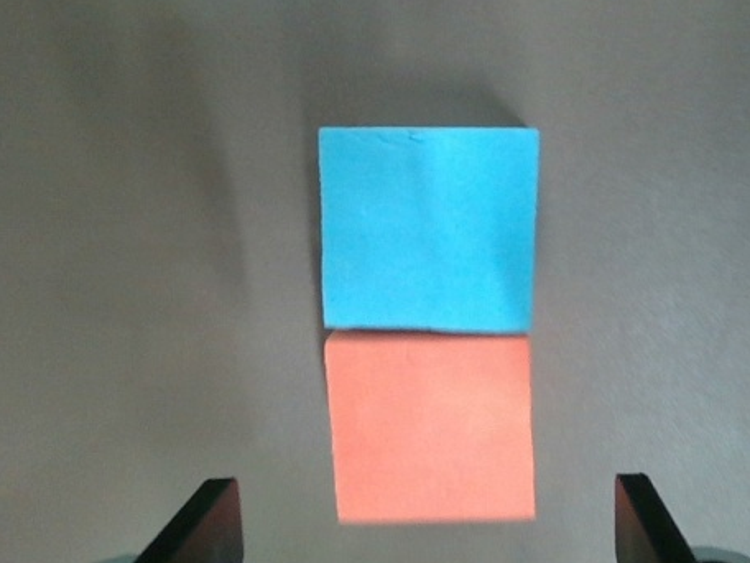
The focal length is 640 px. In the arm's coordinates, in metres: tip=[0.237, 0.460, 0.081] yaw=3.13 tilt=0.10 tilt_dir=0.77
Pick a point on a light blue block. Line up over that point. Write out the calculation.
Light blue block: at (428, 208)
Where the gripper would land: (442, 426)
Error right in the picture ~ -0.002 m
Error up in the picture ~ 0.068 m
Picture right, in the arm's axes = (cos(yaw), sin(yaw)) = (cos(3.13), sin(3.13)) = (-1.000, 0.012)
Picture up, in the arm's axes = (-sin(yaw), cos(yaw)) = (-0.012, -1.000)
Move = error right * picture right + error up * picture up = -0.002 * (-1.000, 0.012) + 0.068 * (-0.012, -1.000) = (0.001, -0.068) m
Target = tip + move = (0.237, 0.460) + (0.001, -0.068) = (0.238, 0.392) m
Distance to move = sqrt(0.001**2 + (-0.068)**2) = 0.068 m
Lined up before moving (within 0.02 m)? 0.068 >= 0.02, so no
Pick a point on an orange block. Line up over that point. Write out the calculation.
Orange block: at (428, 409)
Where the gripper would land: (442, 426)
Error right in the picture ~ -0.004 m
Error up in the picture ~ 0.006 m
Picture right, in the arm's axes = (cos(yaw), sin(yaw)) = (cos(3.13), sin(3.13)) = (-1.000, 0.012)
Picture up, in the arm's axes = (-sin(yaw), cos(yaw)) = (-0.012, -1.000)
Move = error right * picture right + error up * picture up = -0.004 * (-1.000, 0.012) + 0.006 * (-0.012, -1.000) = (0.004, -0.006) m
Target = tip + move = (0.237, 0.460) + (0.004, -0.006) = (0.241, 0.454) m
Distance to move = sqrt(0.004**2 + (-0.006)**2) = 0.007 m
Lined up before moving (within 0.02 m)? 0.007 < 0.02, so yes
